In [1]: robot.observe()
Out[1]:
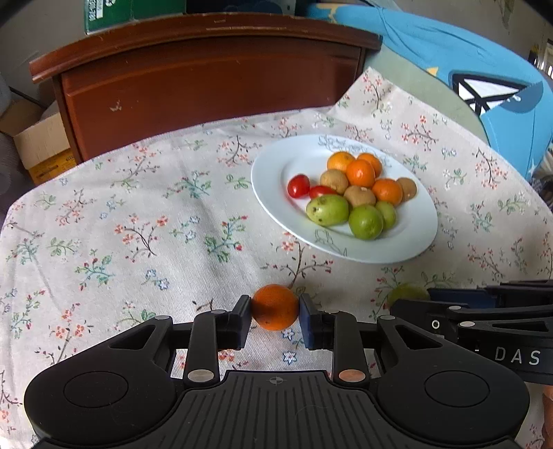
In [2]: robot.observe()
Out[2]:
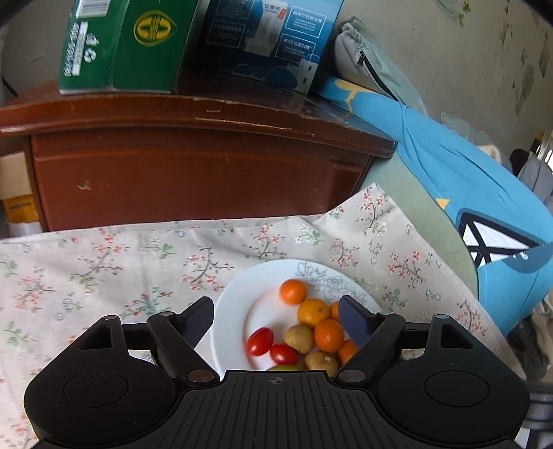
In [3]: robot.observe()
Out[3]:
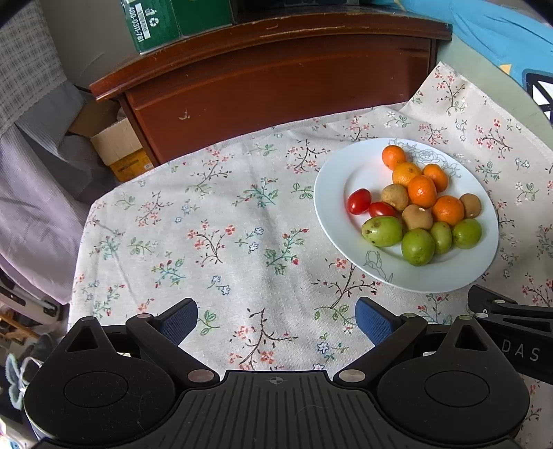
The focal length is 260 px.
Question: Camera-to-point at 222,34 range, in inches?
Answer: roughly 8.1 inches

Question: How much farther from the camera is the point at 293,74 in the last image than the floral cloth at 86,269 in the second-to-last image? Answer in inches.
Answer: 2.3 inches

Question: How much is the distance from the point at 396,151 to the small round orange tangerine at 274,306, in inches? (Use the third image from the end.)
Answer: roughly 12.6 inches

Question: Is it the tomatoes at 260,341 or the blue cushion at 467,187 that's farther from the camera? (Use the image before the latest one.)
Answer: the blue cushion

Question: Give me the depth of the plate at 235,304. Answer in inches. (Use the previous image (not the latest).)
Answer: roughly 9.6 inches

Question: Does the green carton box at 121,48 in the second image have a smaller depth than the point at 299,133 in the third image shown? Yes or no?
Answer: yes

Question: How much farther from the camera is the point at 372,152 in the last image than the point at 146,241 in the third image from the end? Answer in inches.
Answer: 3.3 inches

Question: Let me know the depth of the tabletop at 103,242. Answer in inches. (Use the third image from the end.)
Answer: roughly 7.8 inches

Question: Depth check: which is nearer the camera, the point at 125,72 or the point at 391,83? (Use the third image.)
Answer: the point at 125,72

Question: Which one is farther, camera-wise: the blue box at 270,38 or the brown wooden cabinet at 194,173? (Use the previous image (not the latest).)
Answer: the blue box

